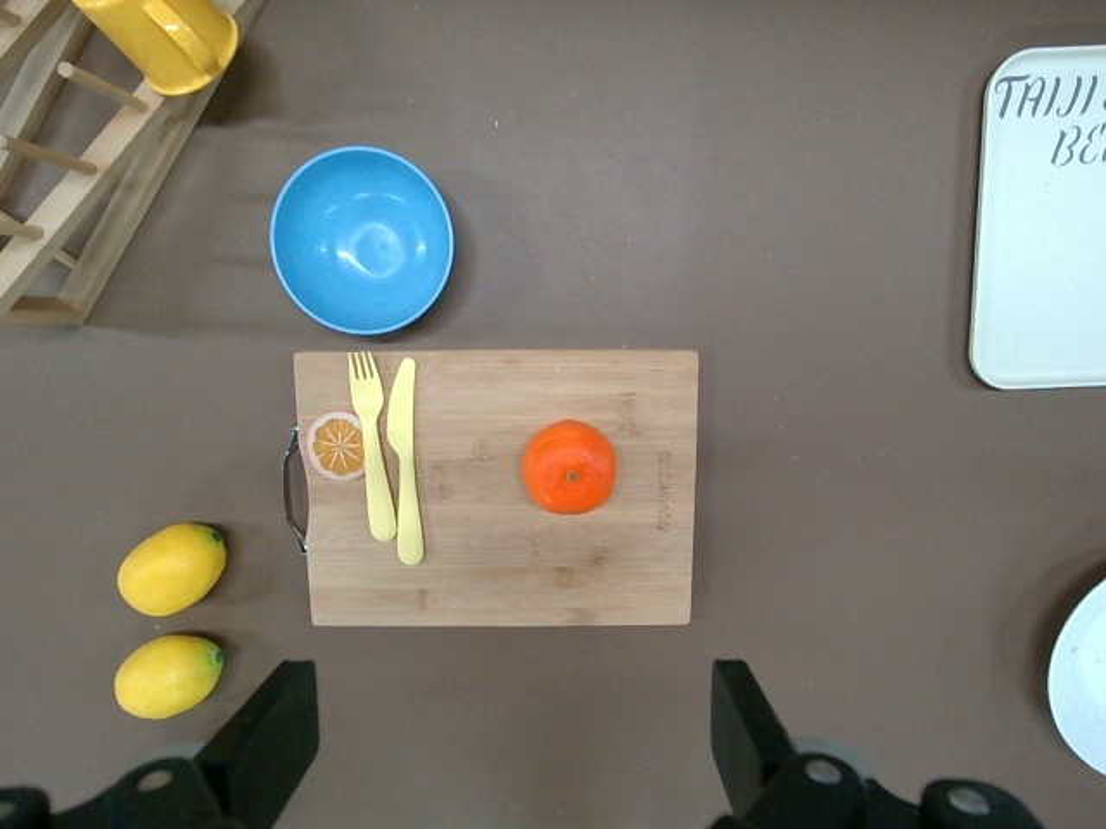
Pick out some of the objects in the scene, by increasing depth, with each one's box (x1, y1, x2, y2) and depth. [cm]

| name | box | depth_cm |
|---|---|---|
| yellow mug | [73, 0, 238, 95] | 42.4 |
| orange tangerine | [522, 420, 617, 515] | 49.5 |
| wooden mug rack | [0, 0, 219, 326] | 51.9 |
| blue bowl | [270, 147, 454, 335] | 52.4 |
| yellow lemon | [118, 523, 226, 617] | 53.0 |
| yellow fork | [349, 352, 397, 541] | 54.0 |
| yellow lemon | [114, 634, 223, 720] | 54.2 |
| yellow knife | [387, 358, 423, 565] | 54.3 |
| orange slice | [306, 411, 365, 482] | 54.8 |
| white plate | [969, 47, 1106, 389] | 55.0 |
| wooden cutting board | [294, 351, 698, 625] | 56.8 |

